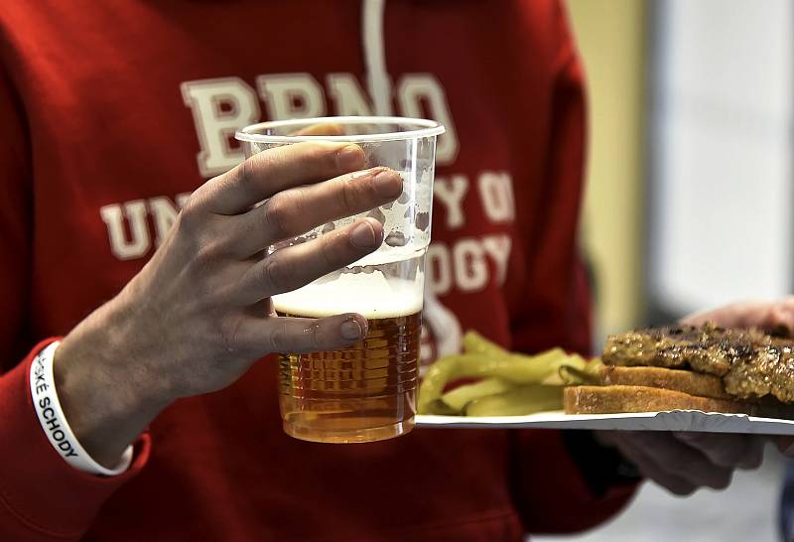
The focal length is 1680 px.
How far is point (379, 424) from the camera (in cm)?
76.7
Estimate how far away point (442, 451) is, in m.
0.960
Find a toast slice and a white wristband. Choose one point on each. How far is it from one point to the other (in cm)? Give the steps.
Toast slice: pixel (666, 380), depth ~ 83.9 cm
White wristband: pixel (60, 420), depth ~ 78.4 cm
Gap across the image ~ 29.2 cm
Depth gap = 83.9 - 78.4 = 5.5 cm
Straight-line distance = sqrt(gap across the image**2 + depth gap**2) = sqrt(29.2**2 + 5.5**2) = 29.7 cm
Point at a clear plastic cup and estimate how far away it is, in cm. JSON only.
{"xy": [361, 287], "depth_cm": 74.1}
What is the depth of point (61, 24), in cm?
86.5
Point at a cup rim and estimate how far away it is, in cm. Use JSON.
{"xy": [383, 136], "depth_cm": 71.7}
